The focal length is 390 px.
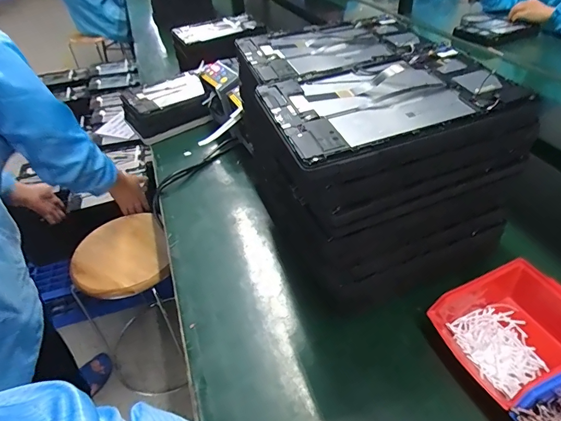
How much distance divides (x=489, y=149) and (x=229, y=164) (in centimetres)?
52.2

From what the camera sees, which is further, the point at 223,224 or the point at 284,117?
the point at 223,224

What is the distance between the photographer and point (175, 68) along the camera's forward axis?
1204 mm

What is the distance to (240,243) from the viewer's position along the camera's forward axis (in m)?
0.606

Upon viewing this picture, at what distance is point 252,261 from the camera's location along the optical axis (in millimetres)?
578

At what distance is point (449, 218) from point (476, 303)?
0.132 metres

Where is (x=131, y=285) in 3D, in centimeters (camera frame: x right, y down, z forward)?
(-35.7, 18.0, 94.7)

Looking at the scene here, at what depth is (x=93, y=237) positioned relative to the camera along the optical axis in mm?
1090

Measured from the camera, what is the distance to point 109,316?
1.442 meters

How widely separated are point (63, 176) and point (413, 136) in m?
0.811

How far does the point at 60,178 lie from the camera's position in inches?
34.56

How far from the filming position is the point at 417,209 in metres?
0.391

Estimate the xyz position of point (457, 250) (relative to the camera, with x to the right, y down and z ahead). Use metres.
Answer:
(0.221, 0.049, 0.475)

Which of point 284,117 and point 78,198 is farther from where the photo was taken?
point 78,198

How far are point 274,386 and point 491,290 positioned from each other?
290 millimetres

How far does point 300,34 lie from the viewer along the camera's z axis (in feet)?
1.765

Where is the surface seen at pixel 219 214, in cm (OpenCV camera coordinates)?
(-10.4, 0.6, 66.9)

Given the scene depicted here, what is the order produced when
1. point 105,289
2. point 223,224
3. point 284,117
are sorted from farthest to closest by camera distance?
point 105,289 → point 223,224 → point 284,117

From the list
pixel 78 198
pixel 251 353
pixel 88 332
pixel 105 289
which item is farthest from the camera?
pixel 88 332

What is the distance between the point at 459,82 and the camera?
383 millimetres

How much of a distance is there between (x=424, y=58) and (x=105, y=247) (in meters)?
0.942

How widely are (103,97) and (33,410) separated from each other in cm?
172.6

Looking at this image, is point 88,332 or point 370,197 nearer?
point 370,197
